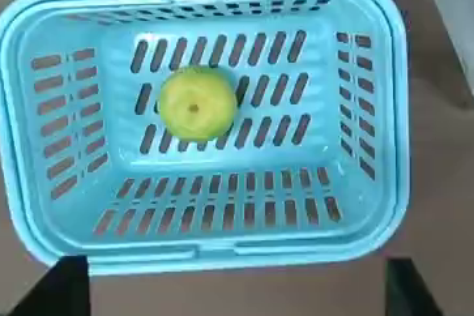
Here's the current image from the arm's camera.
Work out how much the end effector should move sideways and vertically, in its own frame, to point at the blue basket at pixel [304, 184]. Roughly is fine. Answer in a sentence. Aligning the claw with the blue basket at pixel [304, 184] in the gripper frame takes 4 centimeters right and 8 centimeters down.
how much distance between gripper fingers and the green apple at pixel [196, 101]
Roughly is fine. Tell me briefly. 36 centimeters from the fingertips.
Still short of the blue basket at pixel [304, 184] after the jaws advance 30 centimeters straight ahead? yep
